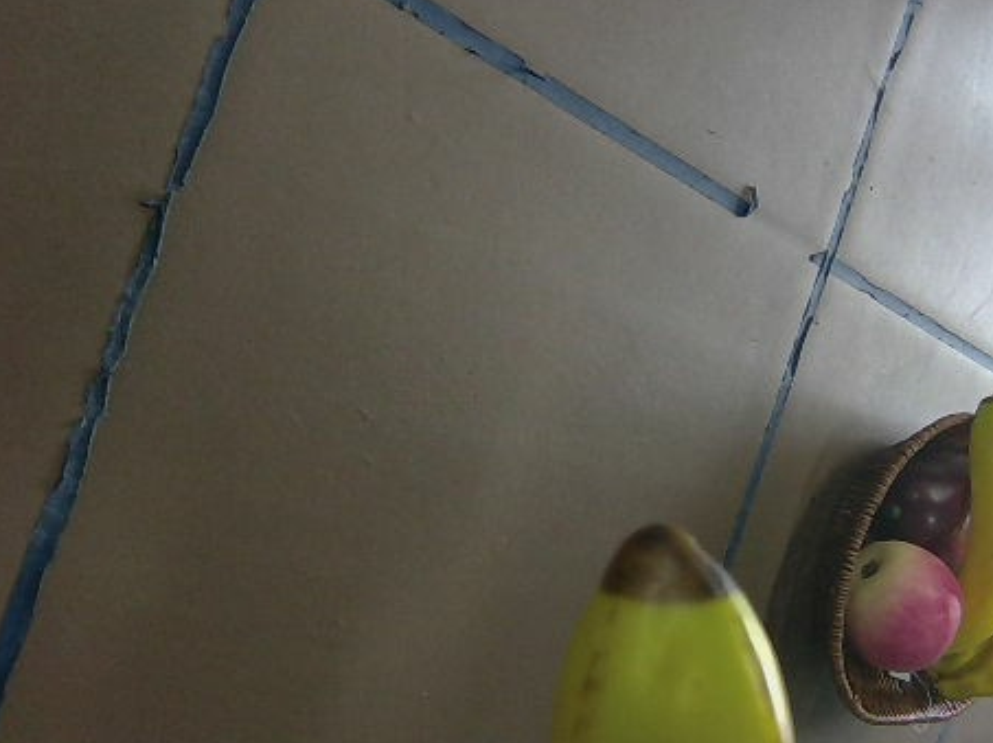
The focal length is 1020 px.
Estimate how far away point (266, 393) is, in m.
0.396
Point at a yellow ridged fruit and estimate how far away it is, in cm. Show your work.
Pixel: (671, 722)
Opposite edges: (560, 695), (785, 695)
Apparent size = 785 − 560 = 225 px
True size ≈ 2.9 cm
Distance from the camera = focal length × true size / apparent size = 1020 × 2.9 / 225 = 13.1 cm
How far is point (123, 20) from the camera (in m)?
0.335
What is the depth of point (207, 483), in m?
0.386
